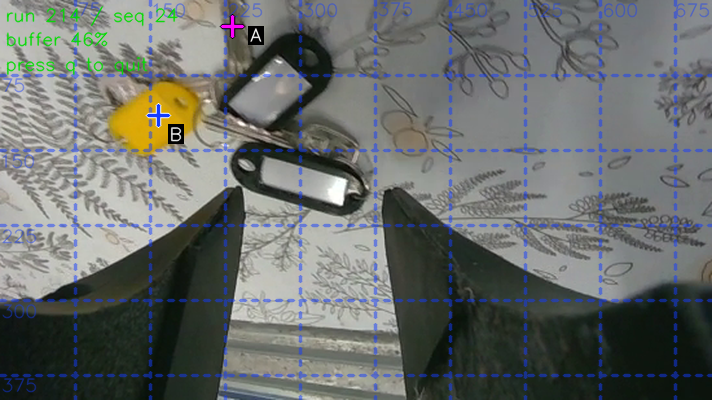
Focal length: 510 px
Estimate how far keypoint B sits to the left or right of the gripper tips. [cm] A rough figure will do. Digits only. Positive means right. -6
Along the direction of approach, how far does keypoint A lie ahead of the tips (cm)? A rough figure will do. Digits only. 5
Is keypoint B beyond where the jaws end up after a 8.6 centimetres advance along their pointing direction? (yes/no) No.
